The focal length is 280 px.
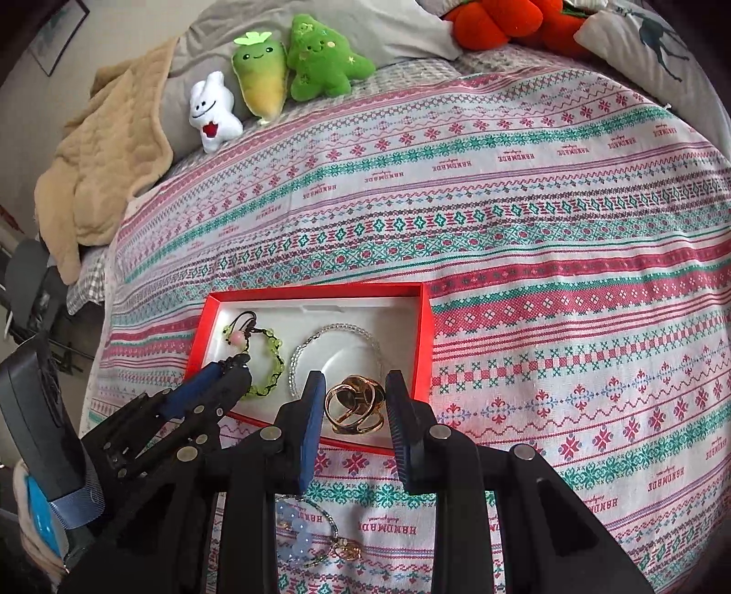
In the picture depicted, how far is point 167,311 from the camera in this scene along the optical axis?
0.318m

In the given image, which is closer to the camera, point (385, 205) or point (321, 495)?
point (321, 495)

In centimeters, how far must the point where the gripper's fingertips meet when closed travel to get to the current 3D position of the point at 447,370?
8.5

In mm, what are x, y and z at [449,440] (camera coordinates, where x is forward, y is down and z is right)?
(74, 39, 27)

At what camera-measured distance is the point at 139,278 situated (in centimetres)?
41.4

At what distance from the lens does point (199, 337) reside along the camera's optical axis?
20.9 centimetres

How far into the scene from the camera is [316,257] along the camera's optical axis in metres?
0.256

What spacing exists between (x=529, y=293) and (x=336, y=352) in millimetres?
144

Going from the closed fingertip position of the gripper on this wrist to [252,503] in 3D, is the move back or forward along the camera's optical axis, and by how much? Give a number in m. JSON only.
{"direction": "back", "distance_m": 0.078}

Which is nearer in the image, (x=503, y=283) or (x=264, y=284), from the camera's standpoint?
(x=503, y=283)

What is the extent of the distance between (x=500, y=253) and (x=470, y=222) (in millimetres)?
46

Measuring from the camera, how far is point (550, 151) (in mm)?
214

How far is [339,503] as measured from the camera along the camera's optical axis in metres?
0.168

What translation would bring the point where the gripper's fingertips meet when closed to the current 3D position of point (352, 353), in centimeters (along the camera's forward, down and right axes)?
(4.7, -0.9, -0.5)

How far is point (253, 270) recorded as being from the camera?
28.2 cm

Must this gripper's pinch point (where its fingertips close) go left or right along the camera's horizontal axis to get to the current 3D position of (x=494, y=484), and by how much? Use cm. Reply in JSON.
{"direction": "right", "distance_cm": 3.8}

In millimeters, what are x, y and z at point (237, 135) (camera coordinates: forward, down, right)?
(485, -378, -262)

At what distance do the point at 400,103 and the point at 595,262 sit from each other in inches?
11.72

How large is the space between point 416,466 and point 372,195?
256mm

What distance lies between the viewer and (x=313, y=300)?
195 millimetres

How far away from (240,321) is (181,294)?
0.156 m

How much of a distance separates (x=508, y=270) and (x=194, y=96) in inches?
27.84

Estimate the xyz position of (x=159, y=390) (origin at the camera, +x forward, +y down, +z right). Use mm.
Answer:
(257, 94, -231)

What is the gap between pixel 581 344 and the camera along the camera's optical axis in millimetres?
150

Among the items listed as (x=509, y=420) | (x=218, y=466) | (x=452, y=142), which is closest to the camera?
(x=218, y=466)

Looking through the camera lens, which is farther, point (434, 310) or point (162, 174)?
point (162, 174)

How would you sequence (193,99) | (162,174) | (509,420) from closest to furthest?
(509,420)
(193,99)
(162,174)
